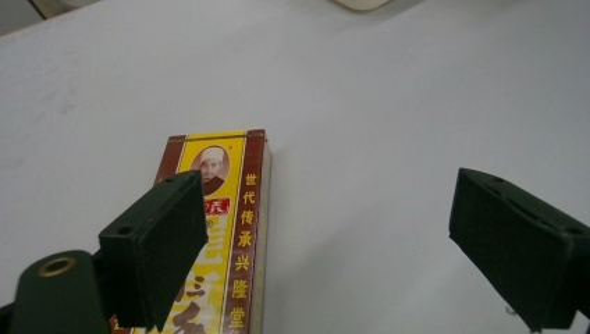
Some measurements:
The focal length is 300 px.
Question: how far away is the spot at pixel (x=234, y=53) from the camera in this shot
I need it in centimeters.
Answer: 26.4 centimeters

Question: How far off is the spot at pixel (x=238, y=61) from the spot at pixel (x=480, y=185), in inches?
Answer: 8.7 inches

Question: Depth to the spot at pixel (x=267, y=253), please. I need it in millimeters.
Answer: 155 millimeters

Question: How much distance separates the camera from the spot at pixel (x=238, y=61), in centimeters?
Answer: 25.6 centimeters

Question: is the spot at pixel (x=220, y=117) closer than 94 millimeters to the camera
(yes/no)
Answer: No

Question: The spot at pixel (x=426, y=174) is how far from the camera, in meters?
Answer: 0.173 meters

